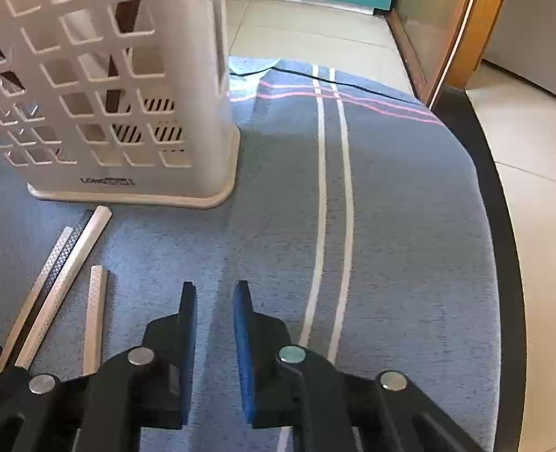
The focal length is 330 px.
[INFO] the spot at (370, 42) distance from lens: 1069 mm.
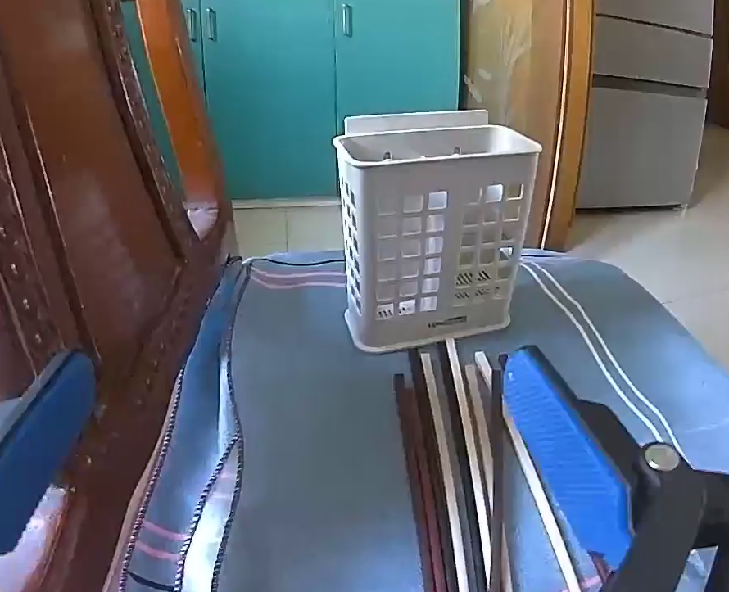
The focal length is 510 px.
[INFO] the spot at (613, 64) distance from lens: 1447 mm.
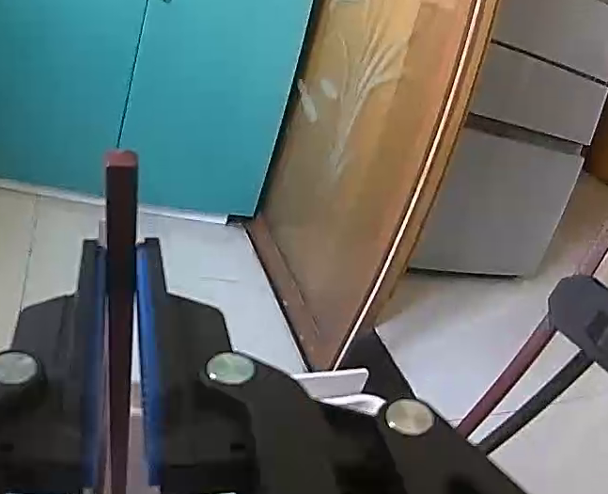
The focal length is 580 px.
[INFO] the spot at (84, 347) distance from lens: 88 mm.
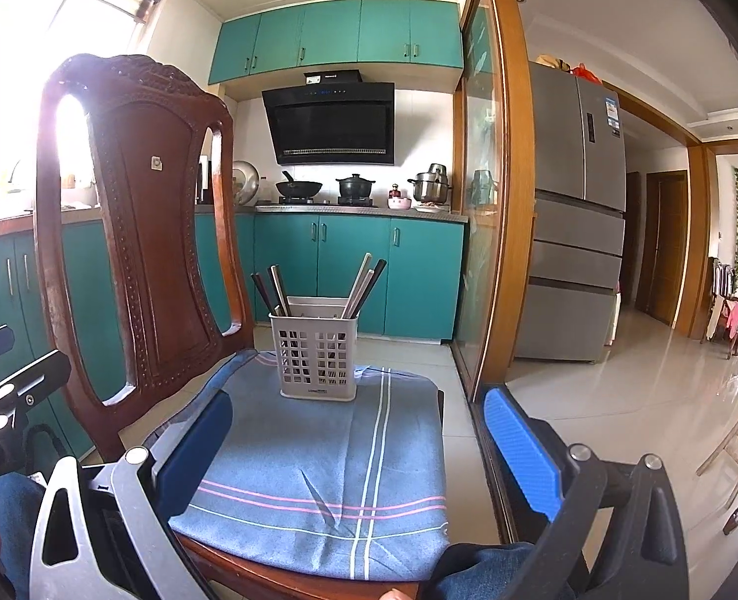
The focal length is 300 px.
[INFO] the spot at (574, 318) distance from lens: 1524 mm.
